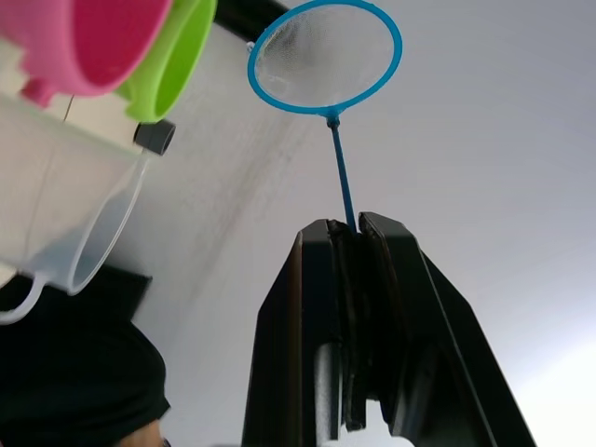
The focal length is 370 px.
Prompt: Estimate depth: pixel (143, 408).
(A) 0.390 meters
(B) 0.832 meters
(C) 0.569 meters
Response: B

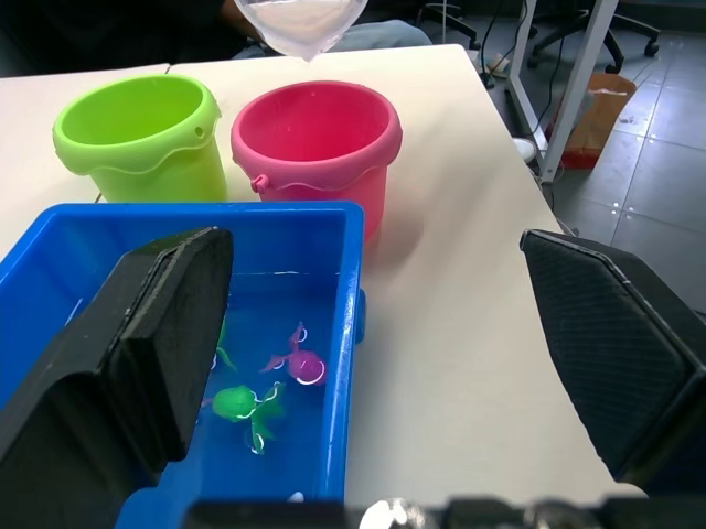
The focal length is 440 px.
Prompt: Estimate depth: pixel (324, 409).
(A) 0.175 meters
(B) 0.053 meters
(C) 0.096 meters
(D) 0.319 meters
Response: A

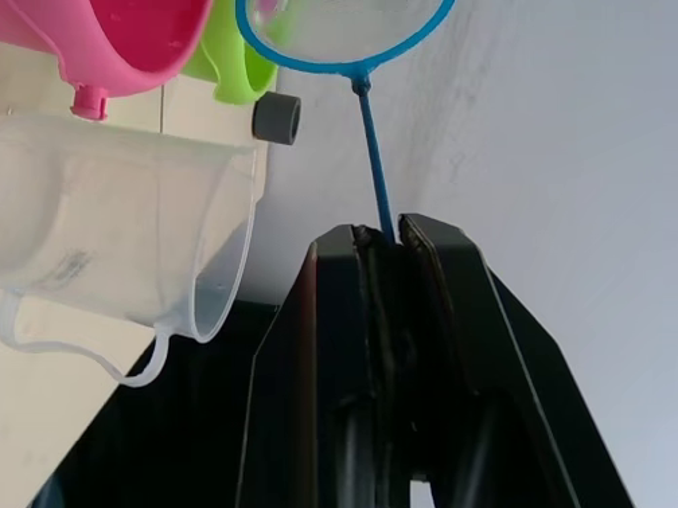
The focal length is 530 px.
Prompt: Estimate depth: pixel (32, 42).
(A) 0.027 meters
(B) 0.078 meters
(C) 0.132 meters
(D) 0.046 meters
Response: C

